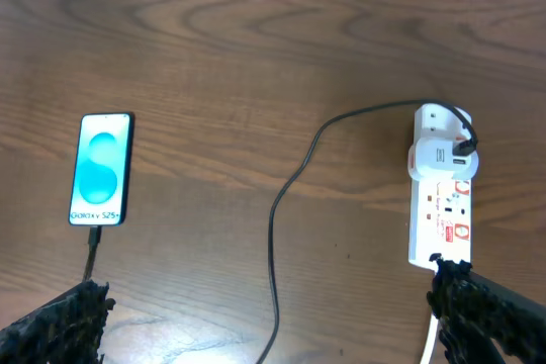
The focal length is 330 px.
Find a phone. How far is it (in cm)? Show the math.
Pixel: (102, 165)
Endpoints: (96, 225), (106, 113)
Span in pixels = sqrt((106 - 96)^2 + (225 - 113)^2) = 112 px
True span: about 15.6 cm
Distance from the camera = focal length * true span / span in pixels = 330 * 15.6 / 112 = 46.0 cm
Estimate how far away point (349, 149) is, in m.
0.438
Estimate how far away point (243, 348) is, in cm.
39.3
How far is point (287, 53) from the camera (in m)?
0.475
